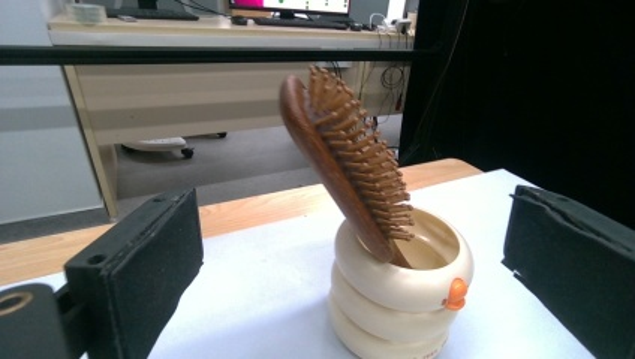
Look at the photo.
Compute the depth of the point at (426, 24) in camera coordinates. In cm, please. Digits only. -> 128.0
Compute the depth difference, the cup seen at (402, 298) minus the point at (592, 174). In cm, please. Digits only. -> -88.7
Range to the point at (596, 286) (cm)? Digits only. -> 6.8
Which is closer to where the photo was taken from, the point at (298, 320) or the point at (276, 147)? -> point at (298, 320)
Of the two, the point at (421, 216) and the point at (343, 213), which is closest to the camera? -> point at (343, 213)
